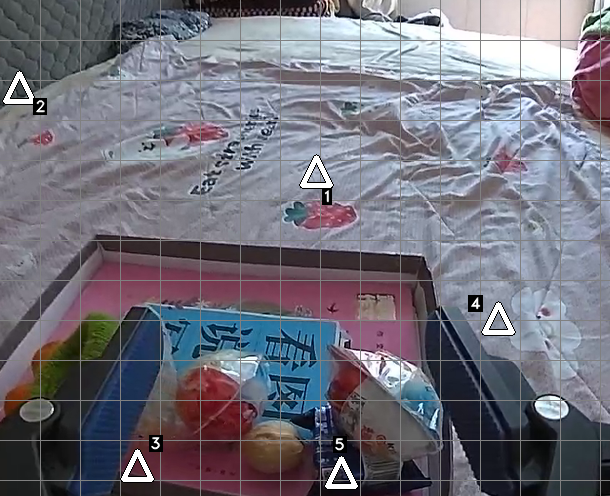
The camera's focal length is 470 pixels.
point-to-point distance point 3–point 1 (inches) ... 16.1
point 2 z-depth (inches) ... 35.4
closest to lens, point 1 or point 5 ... point 5
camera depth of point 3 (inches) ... 9.9
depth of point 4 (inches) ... 14.3
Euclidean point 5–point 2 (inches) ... 42.0
